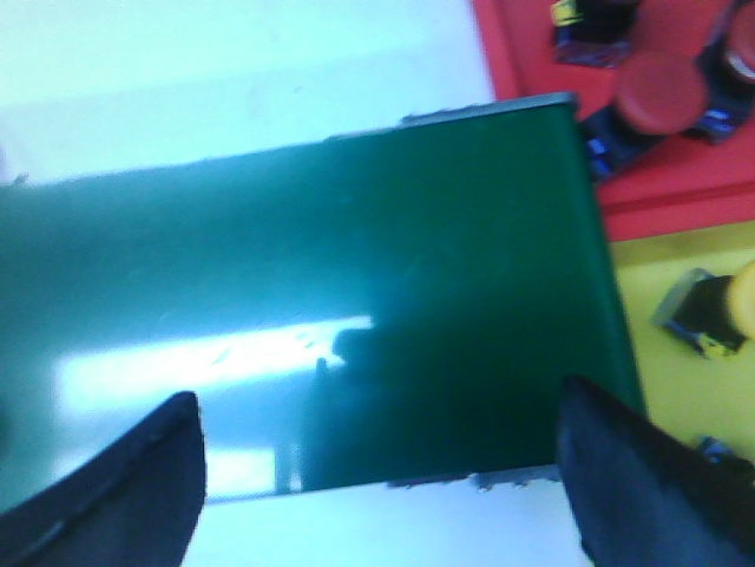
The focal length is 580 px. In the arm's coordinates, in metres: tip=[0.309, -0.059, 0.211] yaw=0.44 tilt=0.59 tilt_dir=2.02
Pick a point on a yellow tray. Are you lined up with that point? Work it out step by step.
Yellow tray: at (698, 396)
Spot straight below the gripper: (389, 417)
Gap right in the image ≈ 0.159 m
Gap up in the image ≈ 0.007 m
Image right, in the arm's axes = (cos(yaw), sin(yaw)) = (cos(0.44), sin(0.44)) = (0.905, 0.426)
Image up, in the arm's axes = (-sin(yaw), cos(yaw)) = (-0.426, 0.905)
Move = gap right · image right + gap up · image up = 0.159 · (0.905, 0.426) + 0.007 · (-0.426, 0.905) = (0.141, 0.074) m
Goal = tip + move = (0.309, -0.059) + (0.141, 0.074) = (0.450, 0.015) m
Length of the move = √(0.141² + 0.074²) = 0.159 m
Lined up (within 0.02 m)? 0.159 ≥ 0.02, so no
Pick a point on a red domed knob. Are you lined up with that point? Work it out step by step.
Red domed knob: at (662, 93)
Spot straight below the gripper: (389, 417)
Gap right in the image ≈ 0.118 m
Gap up in the image ≈ 0.131 m
Image right, in the arm's axes = (cos(yaw), sin(yaw)) = (cos(0.44), sin(0.44)) = (0.905, 0.426)
Image up, in the arm's axes = (-sin(yaw), cos(yaw)) = (-0.426, 0.905)
Move = gap right · image right + gap up · image up = 0.118 · (0.905, 0.426) + 0.131 · (-0.426, 0.905) = (0.051, 0.169) m
Goal = tip + move = (0.309, -0.059) + (0.051, 0.169) = (0.360, 0.110) m
Length of the move = √(0.051² + 0.169²) = 0.177 m
Lined up (within 0.02 m)? 0.177 ≥ 0.02, so no
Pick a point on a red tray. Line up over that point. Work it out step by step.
Red tray: at (690, 183)
Spot straight below the gripper: (389, 417)
Gap right in the image ≈ 0.165 m
Gap up in the image ≈ 0.119 m
Image right, in the arm's axes = (cos(yaw), sin(yaw)) = (cos(0.44), sin(0.44)) = (0.905, 0.426)
Image up, in the arm's axes = (-sin(yaw), cos(yaw)) = (-0.426, 0.905)
Move = gap right · image right + gap up · image up = 0.165 · (0.905, 0.426) + 0.119 · (-0.426, 0.905) = (0.099, 0.178) m
Goal = tip + move = (0.309, -0.059) + (0.099, 0.178) = (0.408, 0.119) m
Length of the move = √(0.099² + 0.178²) = 0.204 m
Lined up before the move (within 0.02 m)? 0.204 ≥ 0.02, so no
